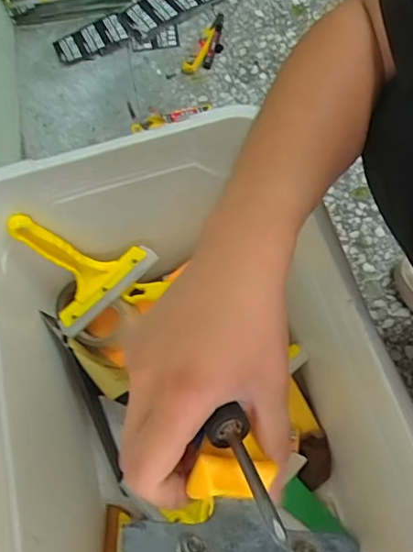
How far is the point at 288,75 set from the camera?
33.7 centimetres

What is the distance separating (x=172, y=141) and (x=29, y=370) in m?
0.299

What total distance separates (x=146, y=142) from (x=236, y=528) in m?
0.369

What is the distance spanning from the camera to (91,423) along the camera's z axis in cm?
61.5

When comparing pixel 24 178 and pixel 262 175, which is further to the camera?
pixel 24 178

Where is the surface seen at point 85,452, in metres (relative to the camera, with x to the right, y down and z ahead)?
(-0.136, 0.199, 0.600)

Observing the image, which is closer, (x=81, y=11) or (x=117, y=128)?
(x=117, y=128)

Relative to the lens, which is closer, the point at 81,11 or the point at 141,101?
the point at 141,101

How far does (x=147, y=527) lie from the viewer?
0.672ft

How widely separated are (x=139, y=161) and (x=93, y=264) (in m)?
0.147

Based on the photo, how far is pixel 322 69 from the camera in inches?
12.91

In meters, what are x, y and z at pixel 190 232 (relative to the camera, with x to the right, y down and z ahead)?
(-0.020, -0.054, 0.638)

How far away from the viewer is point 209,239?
270mm

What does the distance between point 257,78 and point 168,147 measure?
42.7 cm

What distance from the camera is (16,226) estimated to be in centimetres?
52.7

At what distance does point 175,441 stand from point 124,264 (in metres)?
0.406

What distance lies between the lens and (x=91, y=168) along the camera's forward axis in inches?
19.97

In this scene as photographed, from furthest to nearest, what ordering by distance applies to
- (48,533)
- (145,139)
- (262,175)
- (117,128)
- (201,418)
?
1. (117,128)
2. (48,533)
3. (145,139)
4. (262,175)
5. (201,418)

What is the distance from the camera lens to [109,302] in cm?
62.5

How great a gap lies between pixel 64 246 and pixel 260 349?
15.13 inches

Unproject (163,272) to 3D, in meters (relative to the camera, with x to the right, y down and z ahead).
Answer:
(-0.057, -0.005, 0.697)

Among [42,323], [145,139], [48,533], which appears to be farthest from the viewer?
[42,323]

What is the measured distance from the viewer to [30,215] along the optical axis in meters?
0.540
